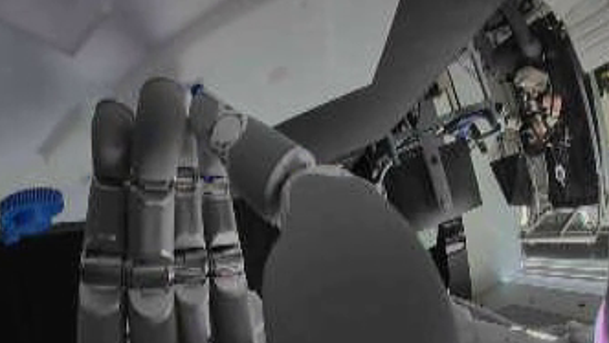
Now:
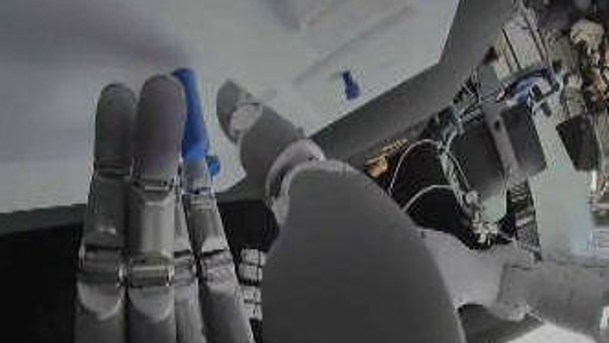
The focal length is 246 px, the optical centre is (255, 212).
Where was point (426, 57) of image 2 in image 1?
[357, 78]
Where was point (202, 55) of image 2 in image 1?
out of view
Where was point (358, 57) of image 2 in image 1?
[223, 55]
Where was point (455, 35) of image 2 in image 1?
[401, 47]
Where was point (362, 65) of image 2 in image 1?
[237, 69]
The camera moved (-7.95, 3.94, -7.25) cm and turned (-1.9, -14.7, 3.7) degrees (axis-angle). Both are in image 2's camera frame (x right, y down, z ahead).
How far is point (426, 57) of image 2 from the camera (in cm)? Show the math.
In image 1: (357, 78)
Lens distortion: too large to triangulate
Depth ≈ 22.6 cm
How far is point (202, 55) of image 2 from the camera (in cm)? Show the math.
In image 1: out of view, so can't triangulate
Depth ≈ 12.4 cm
